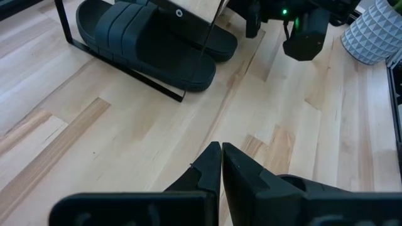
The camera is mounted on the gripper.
1. Give me the range from the camera to the spot at pixel <74, 170>. Give it in inches. Tell me briefly.
The camera is 9.8 inches from the spot at pixel <74, 170>.
2. Give me the range from the camera to the spot at pixel <174, 94>. Give it in inches. Tell me briefly.
The camera is 12.8 inches from the spot at pixel <174, 94>.
3. Give me the range from the camera to the spot at pixel <77, 55>. Give it in inches. Tell me briefly.
The camera is 12.4 inches from the spot at pixel <77, 55>.
4. Give me the range from the camera to the spot at pixel <50, 93>. Give it in inches. Tell me briefly.
The camera is 11.0 inches from the spot at pixel <50, 93>.
